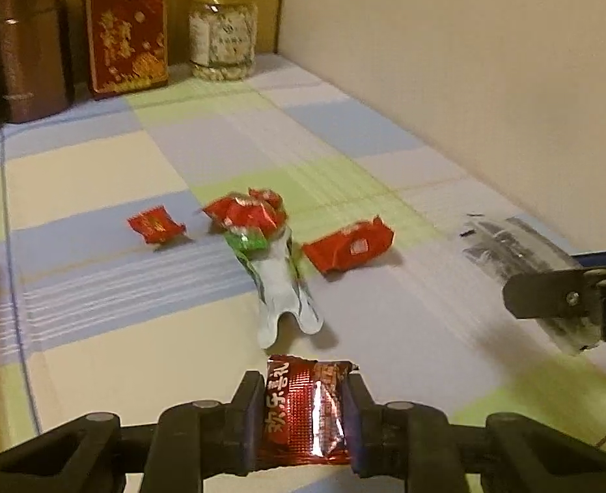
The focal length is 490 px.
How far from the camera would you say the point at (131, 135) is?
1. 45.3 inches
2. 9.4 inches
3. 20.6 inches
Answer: 3
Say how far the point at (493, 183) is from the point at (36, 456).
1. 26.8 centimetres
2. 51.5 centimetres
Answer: 2
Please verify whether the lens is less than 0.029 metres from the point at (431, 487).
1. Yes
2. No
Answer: 2
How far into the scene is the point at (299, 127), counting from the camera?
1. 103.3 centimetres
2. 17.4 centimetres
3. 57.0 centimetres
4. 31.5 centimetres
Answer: 3
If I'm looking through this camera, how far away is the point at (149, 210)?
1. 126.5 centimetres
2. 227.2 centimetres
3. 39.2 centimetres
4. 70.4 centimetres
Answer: 3
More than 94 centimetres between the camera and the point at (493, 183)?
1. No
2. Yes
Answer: 1
